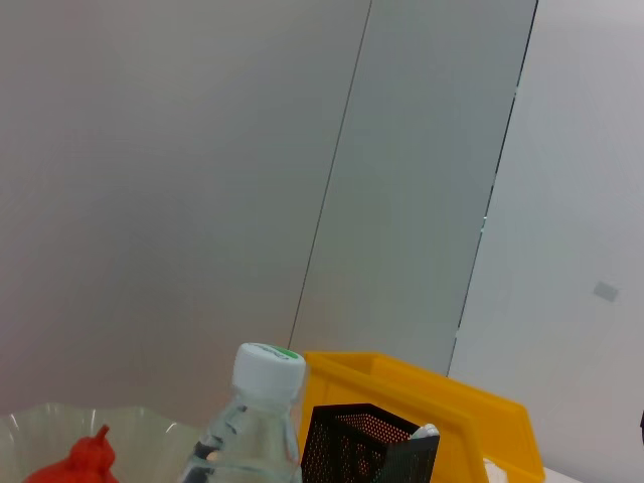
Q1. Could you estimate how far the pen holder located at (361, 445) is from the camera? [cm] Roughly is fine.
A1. around 43 cm

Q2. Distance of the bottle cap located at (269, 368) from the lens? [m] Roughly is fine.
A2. around 0.26 m

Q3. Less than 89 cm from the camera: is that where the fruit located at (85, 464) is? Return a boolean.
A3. true

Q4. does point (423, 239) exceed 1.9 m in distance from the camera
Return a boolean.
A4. false

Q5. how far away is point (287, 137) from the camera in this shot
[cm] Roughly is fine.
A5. around 62 cm

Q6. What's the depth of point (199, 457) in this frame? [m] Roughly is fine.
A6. around 0.27 m

